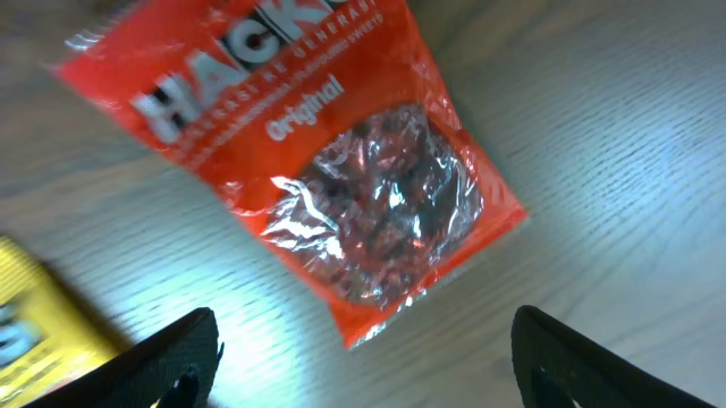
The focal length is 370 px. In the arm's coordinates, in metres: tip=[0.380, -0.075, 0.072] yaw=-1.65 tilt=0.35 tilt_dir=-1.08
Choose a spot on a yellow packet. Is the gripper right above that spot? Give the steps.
Yellow packet: at (53, 347)
Going straight down, the gripper lands at: (319, 257)
Offset right in the picture ≈ -0.105 m
Offset up in the picture ≈ -0.035 m
Picture right, in the arm's axes = (cos(yaw), sin(yaw)) = (cos(-1.65), sin(-1.65)) = (-0.079, -0.997)
Picture up, in the arm's axes = (-sin(yaw), cos(yaw)) = (0.997, -0.079)
Move = offset right * picture right + offset up * picture up = -0.105 * (-0.079, -0.997) + (-0.035) * (0.997, -0.079) = (-0.027, 0.107) m
New position = tip + move = (0.380, -0.075) + (-0.027, 0.107) = (0.353, 0.032) m
Distance to move = sqrt((-0.027)^2 + 0.107^2) = 0.110 m
Lined up (within 0.02 m)? 0.110 >= 0.02, so no
